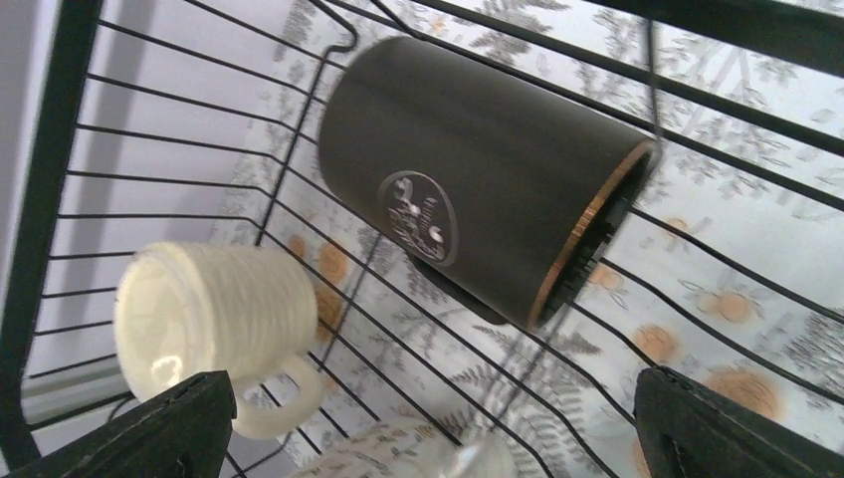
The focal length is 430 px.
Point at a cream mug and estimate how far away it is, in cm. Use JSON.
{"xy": [215, 306], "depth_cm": 22.6}
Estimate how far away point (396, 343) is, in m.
0.281
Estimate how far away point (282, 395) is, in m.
0.346
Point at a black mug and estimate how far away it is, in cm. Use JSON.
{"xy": [488, 171], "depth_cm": 13.9}
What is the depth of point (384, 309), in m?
0.294
